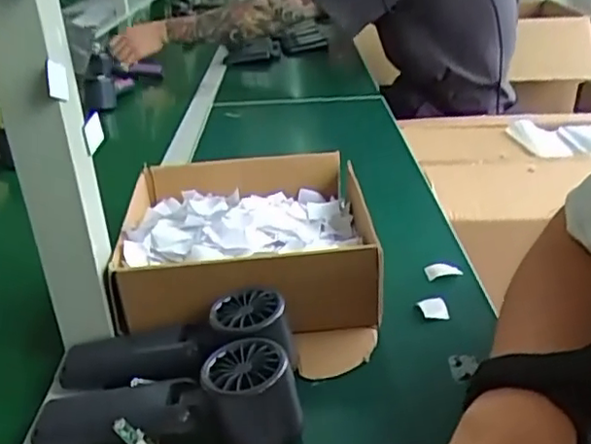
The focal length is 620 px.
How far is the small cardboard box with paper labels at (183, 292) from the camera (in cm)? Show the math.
Edges: (109, 266), (383, 266)
True size ~ 25.0 cm
Size in pixels = 383 - 109 = 274 px
Depth = focal length * true size / size in pixels = 620 * 25.0 / 274 = 56.6 cm
